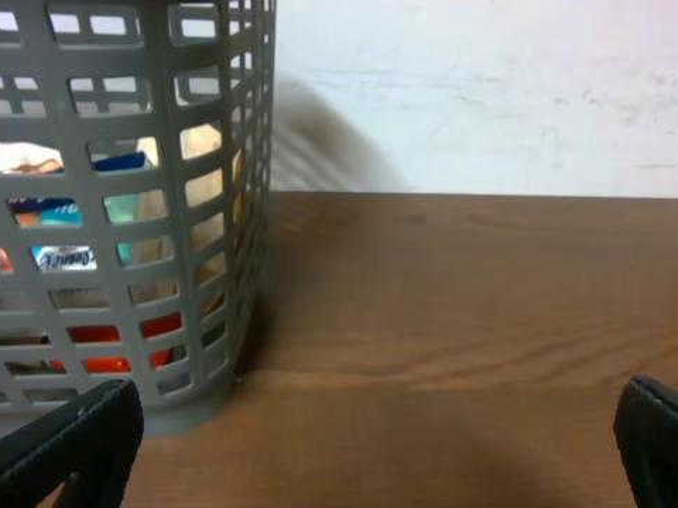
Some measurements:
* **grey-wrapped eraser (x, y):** Not visible.
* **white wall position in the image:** (523,98)
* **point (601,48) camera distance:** 20.6 inches.
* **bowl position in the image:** Not in frame.
